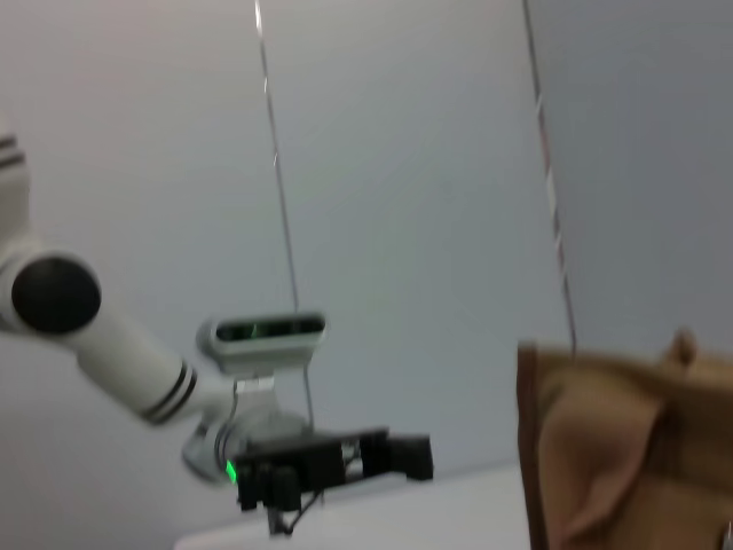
Query: I want to know how far the spot at (548, 204) is from the camera. Measure in m. No need to be exact.
Result: Approximately 1.02 m
Query: How far does the spot at (69, 322) lie from the point of view of this shot (m)? No need to be exact.
Result: Approximately 0.50 m
Query: Say the depth of the spot at (258, 59). Measure in m. No need to be exact.
Result: Approximately 0.90 m
Query: For this image, determine the depth of the spot at (86, 91). Measure in m. No need to be exact.
Result: Approximately 0.85 m
Query: Does the gap between the lens and the spot at (38, 228) exceed 0.4 m?
Result: Yes
Query: distance camera the spot at (324, 42)
Measure in m. No need to be exact.
Result: Approximately 0.93 m
